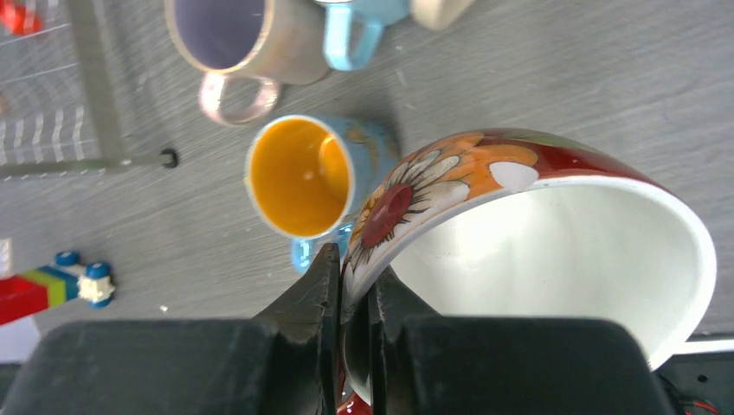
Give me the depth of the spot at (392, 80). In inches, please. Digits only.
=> 13.0
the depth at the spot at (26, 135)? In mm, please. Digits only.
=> 529
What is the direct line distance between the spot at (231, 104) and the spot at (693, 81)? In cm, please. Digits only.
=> 39.5
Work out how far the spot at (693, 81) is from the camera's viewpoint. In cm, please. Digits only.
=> 25.8
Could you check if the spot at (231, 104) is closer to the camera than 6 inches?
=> no
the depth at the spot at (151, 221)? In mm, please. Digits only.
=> 479
